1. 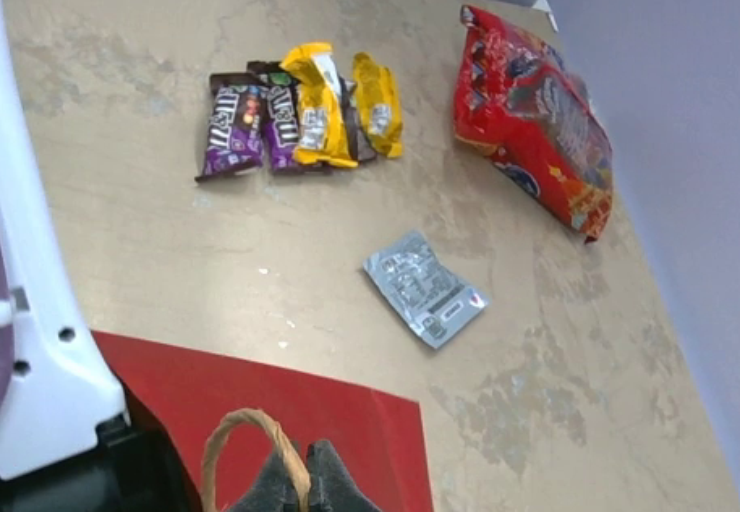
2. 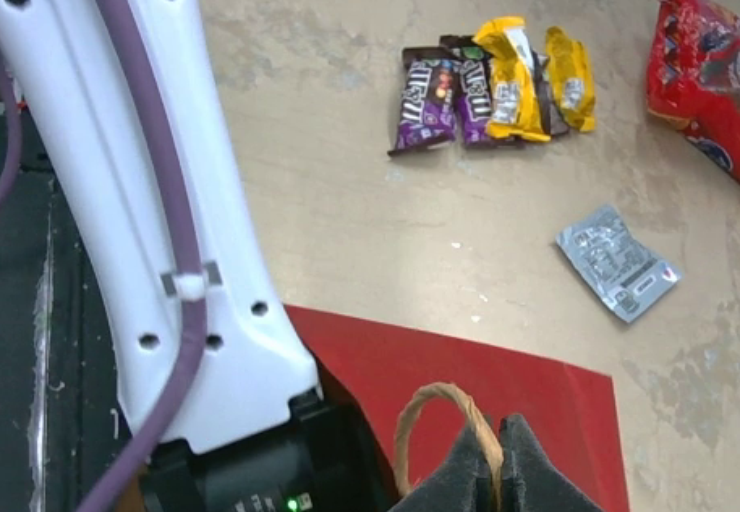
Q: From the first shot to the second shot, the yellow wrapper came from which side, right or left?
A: left
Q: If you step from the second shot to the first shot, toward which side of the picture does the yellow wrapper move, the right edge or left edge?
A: left edge
